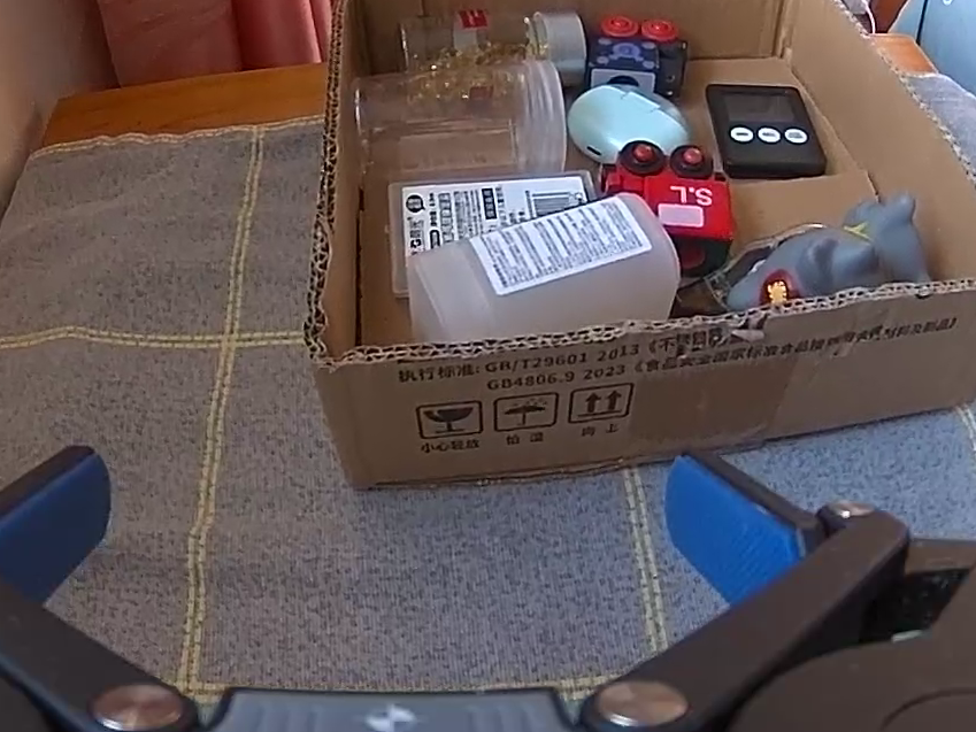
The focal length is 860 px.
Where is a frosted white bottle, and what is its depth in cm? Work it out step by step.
Position in the image: (600, 261)
Endpoints: (409, 288), (675, 252)
Apparent span = sqrt((675 - 409)^2 + (288 - 252)^2) = 268 px
True span ≈ 8.8 cm
Distance from the camera = focal length * true span / apparent span = 860 * 8.8 / 268 = 28.2 cm
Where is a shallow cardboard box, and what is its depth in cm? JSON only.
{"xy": [638, 391], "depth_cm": 26.4}
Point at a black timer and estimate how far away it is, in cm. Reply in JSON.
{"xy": [766, 131], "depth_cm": 38.7}
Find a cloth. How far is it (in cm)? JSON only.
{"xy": [133, 313], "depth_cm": 37.0}
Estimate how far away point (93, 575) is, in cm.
28.4
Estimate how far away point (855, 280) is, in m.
0.256
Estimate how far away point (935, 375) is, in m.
0.269
